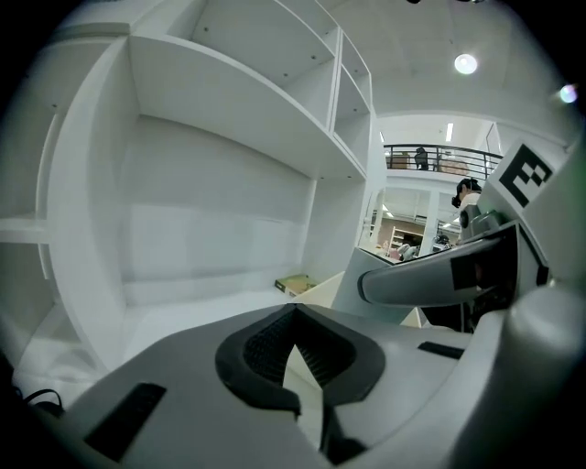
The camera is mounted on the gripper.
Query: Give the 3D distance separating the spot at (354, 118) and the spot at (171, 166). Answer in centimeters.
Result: 71.6
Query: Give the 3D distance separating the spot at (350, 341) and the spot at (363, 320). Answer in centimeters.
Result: 2.7
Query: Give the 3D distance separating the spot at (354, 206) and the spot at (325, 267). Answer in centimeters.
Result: 29.2
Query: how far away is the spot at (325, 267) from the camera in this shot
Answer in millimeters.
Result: 610
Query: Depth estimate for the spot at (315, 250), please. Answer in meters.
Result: 0.650
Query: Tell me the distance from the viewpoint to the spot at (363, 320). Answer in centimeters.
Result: 7.3
